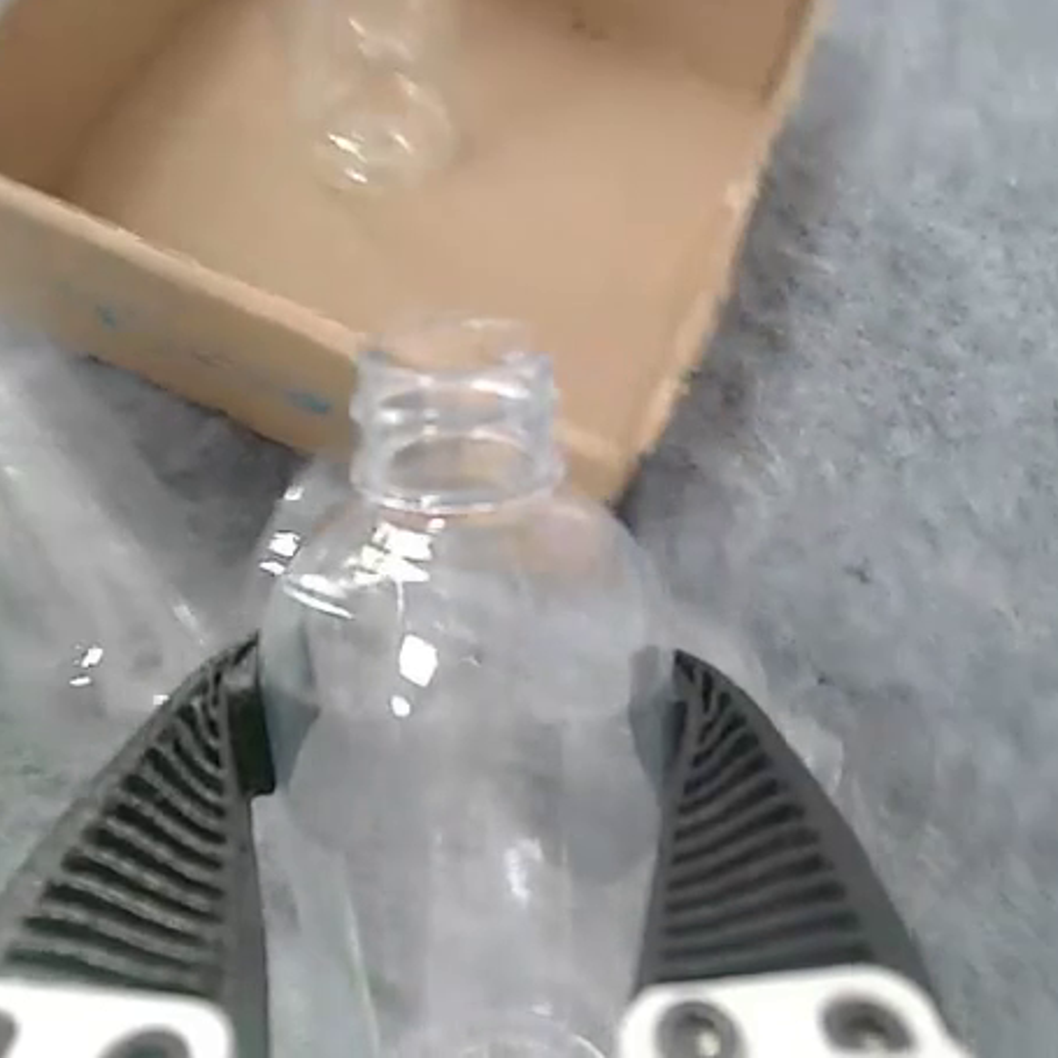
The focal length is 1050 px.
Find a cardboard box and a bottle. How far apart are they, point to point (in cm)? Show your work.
Cardboard box: pixel (103, 161), depth ≈ 26.6 cm
Bottle: pixel (463, 661), depth ≈ 11.5 cm
Offset in the image plane ≈ 14.3 cm
Depth offset = 26.6 - 11.5 = 15.1 cm
Distance = sqrt(offset in the image plane^2 + depth offset^2) = sqrt(14.3^2 + 15.1^2) = 20.8 cm
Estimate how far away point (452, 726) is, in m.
0.114
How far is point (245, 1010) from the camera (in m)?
0.084
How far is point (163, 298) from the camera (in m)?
0.193
